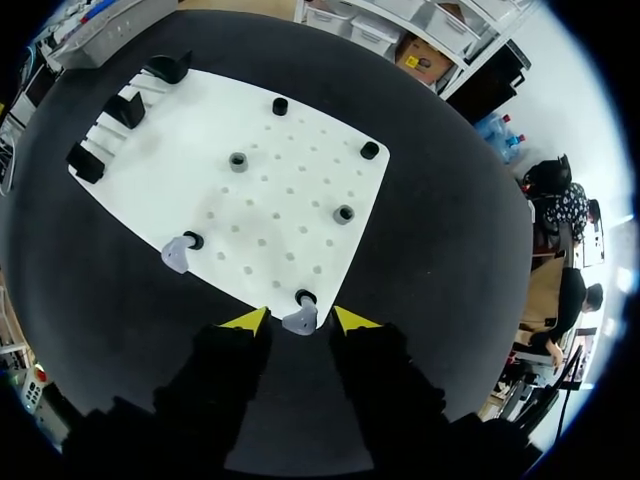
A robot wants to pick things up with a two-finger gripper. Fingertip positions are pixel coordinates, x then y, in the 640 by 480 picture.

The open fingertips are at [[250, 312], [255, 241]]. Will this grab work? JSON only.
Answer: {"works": false, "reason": "misses"}

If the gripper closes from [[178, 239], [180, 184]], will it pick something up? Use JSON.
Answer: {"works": false, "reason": "finger_hits_object"}

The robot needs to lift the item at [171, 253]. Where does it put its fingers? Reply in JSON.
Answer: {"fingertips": [[190, 282], [191, 223]]}

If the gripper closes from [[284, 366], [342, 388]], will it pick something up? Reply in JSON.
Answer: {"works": false, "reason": "misses"}

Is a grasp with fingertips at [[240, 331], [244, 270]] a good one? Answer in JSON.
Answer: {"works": false, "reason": "misses"}

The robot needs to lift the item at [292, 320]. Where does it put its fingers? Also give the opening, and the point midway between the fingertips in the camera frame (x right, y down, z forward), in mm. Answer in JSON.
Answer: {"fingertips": [[277, 287], [322, 327]], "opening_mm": 38, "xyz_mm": [-4, 46, 124]}

